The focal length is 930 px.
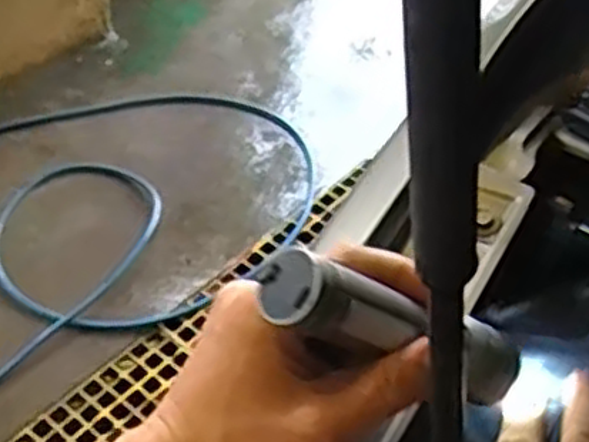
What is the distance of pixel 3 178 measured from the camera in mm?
1925

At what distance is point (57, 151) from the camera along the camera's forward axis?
2.088 m

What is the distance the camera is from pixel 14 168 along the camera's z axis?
1932mm

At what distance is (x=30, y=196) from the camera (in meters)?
1.899

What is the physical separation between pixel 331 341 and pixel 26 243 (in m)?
1.654

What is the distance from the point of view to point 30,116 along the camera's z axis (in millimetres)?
2059

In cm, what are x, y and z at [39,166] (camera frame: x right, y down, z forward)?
(-52.3, -11.2, 193.0)

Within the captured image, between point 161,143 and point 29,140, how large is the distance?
29.3 cm

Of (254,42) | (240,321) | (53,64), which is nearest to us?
(240,321)

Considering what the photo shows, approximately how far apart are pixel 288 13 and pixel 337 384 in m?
2.134

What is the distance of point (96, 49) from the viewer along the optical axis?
7.178 ft

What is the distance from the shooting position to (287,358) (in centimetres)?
35.9

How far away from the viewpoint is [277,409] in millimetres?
358

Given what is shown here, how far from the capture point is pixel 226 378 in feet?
1.186

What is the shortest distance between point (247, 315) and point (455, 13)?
0.741ft

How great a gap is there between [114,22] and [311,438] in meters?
2.025

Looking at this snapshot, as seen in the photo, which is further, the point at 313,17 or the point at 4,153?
the point at 313,17

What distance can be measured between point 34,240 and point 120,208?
194mm

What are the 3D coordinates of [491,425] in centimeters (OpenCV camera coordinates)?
(9.8, 10.2, 46.5)

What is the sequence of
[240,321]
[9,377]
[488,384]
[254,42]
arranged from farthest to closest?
[254,42] > [9,377] > [488,384] > [240,321]

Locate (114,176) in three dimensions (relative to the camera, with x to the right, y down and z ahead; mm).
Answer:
(-383, -96, 2005)

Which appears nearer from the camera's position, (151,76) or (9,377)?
(9,377)

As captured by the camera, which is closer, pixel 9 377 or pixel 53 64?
pixel 9 377
